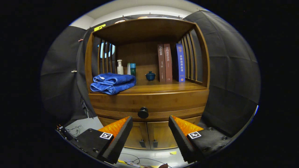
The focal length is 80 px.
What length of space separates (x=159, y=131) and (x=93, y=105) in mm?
346

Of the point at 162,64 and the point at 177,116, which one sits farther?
the point at 162,64

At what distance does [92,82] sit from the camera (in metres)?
0.292

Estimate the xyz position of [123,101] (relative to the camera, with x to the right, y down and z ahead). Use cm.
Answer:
(-10.5, 5.9, 26.9)

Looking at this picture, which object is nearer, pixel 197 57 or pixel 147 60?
pixel 147 60

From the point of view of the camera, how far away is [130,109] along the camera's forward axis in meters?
0.279

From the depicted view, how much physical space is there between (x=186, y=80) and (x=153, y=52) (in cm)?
35.3

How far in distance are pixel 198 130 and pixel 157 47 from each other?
1.536 ft

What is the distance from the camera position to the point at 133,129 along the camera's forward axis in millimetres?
309

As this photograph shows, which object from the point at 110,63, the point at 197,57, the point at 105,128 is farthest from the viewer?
the point at 197,57

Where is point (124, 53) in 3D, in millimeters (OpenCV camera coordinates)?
(-219, -314, 550)

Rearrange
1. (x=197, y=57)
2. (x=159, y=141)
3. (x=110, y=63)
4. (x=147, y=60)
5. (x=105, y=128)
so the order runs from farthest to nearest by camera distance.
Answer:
(x=197, y=57)
(x=147, y=60)
(x=110, y=63)
(x=159, y=141)
(x=105, y=128)

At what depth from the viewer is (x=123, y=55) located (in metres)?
0.554

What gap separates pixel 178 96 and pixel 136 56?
488 mm

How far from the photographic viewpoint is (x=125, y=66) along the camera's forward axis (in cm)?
57.7

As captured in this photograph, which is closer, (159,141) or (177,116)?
(177,116)

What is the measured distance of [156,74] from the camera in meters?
0.587

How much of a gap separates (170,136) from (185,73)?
46.2cm

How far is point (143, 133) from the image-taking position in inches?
12.46

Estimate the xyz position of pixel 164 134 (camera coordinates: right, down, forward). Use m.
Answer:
(0.069, 0.279, 0.319)

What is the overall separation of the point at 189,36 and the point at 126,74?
0.430 m

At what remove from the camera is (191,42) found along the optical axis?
0.307 meters

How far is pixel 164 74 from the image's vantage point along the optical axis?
17.01 inches
